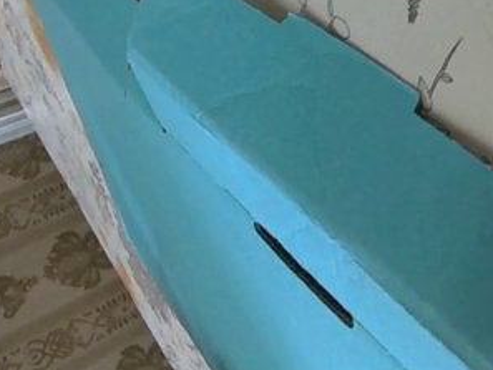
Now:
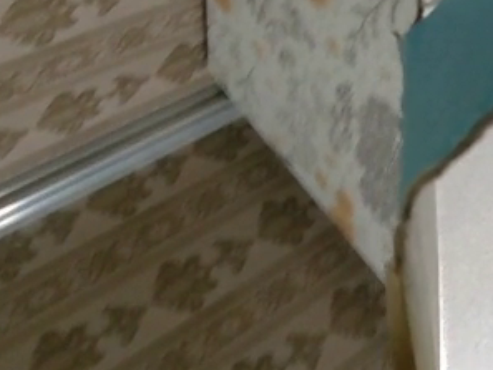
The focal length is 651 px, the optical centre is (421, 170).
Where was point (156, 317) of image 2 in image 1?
out of view
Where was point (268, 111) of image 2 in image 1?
[53, 145]
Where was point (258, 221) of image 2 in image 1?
[48, 255]
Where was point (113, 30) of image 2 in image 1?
out of view
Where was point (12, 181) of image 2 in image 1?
out of view
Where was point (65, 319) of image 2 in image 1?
out of view
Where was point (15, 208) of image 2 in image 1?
out of view
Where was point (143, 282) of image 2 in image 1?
out of view
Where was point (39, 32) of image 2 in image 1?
out of view
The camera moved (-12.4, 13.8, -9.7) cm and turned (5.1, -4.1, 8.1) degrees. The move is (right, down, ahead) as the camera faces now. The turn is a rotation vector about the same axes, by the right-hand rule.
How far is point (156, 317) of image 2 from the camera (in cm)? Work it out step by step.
Match in image 1: out of view, so can't triangulate
Estimated depth ≈ 69.6 cm
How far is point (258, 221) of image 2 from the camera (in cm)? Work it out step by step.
Match in image 1: (48, 255)
Lens distortion: small
Without the rotation = (48, 255) rotated by (-5.1, 4.1, -8.1) degrees = (120, 358)
Disparity in x = 120 - 258 = -138 px
Pixels from centre = 120 - 421 = -301 px
Depth = (focal length · move right - pixels from centre · move ahead) / disparity = (651 · (-12.4) - (-301) · (-9.7)) / (-138) = (-8072.4 - 2919.7) / (-138) = -10992.1 / (-138) = 79.7 cm
